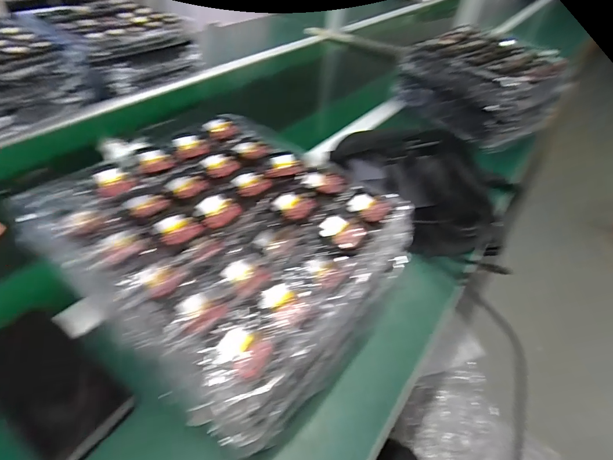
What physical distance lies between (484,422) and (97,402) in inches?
39.00

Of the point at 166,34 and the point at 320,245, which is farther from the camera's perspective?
the point at 166,34

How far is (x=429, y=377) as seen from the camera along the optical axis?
1005 millimetres

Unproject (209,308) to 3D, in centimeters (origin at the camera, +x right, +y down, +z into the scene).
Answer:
(-7.5, 6.0, 27.0)

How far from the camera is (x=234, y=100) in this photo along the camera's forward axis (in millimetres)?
1532

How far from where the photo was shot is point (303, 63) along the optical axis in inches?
55.22

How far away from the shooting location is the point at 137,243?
309mm

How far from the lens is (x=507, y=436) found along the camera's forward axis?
0.920m

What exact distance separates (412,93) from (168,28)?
0.597 meters

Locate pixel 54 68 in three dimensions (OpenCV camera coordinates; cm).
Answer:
(-47.7, -30.6, 66.6)

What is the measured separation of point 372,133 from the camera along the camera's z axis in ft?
2.002

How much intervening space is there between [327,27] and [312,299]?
131.5 cm

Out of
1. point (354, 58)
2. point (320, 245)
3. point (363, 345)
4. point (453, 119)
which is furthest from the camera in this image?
point (354, 58)

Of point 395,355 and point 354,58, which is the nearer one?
point 395,355

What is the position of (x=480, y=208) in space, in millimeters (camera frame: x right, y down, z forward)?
(259, -32, 521)

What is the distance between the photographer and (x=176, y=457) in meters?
0.335

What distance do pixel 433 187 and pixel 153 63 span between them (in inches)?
28.01

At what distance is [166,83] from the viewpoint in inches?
34.25

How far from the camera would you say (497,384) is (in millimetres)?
1023

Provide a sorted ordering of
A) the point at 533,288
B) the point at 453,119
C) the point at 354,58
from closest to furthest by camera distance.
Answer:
the point at 453,119 < the point at 533,288 < the point at 354,58

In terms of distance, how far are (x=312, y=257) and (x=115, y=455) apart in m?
0.266

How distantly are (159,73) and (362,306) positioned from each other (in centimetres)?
79.1

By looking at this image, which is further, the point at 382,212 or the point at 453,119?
the point at 453,119
